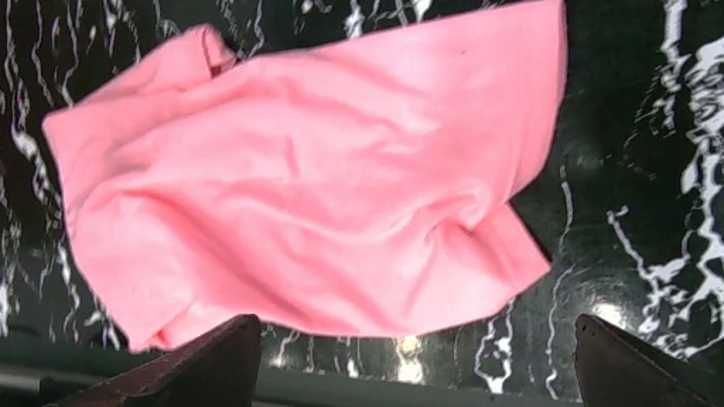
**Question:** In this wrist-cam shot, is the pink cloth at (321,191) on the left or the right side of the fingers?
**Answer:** left

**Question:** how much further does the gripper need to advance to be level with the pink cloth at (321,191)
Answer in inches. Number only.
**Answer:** 7.5

